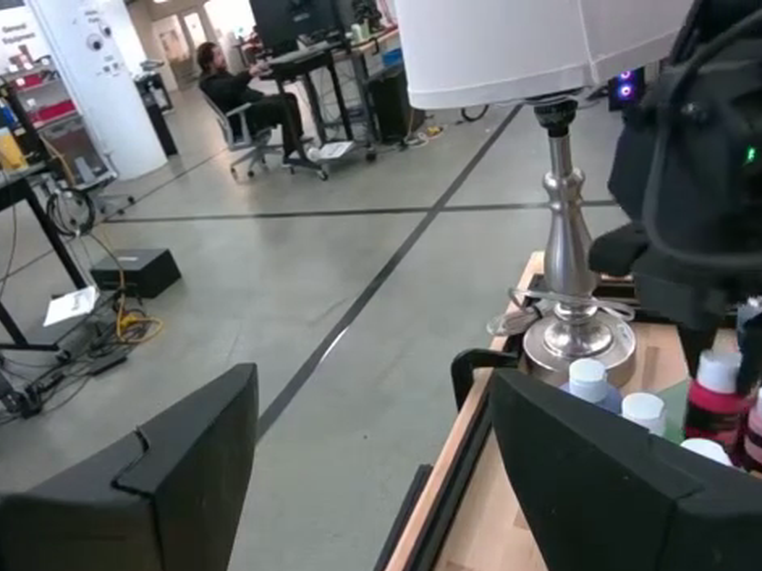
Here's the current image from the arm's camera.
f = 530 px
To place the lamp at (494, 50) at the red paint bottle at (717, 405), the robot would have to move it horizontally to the right in the image.
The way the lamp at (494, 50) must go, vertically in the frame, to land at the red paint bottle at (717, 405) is down.
